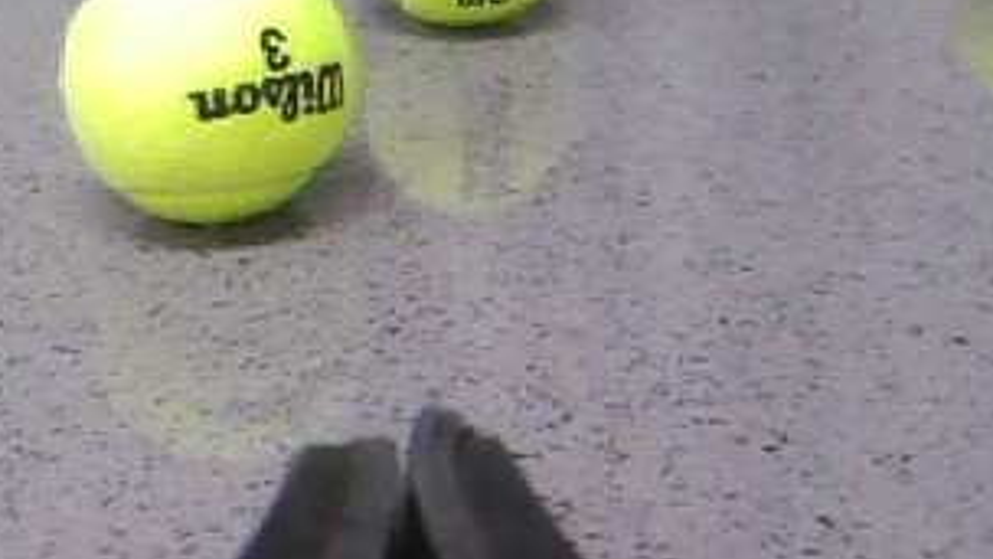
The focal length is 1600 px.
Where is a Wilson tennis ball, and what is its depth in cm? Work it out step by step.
Position in the image: (207, 80)
Edge pixels: (60, 78), (360, 78)
Size in the image = 360 − 60 = 300 px
Actual size ≈ 6.8 cm
Depth = focal length × actual size / size in the image = 1600 × 6.8 / 300 = 36.3 cm
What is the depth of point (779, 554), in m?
0.26
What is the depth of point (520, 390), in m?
0.31
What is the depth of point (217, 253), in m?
0.37
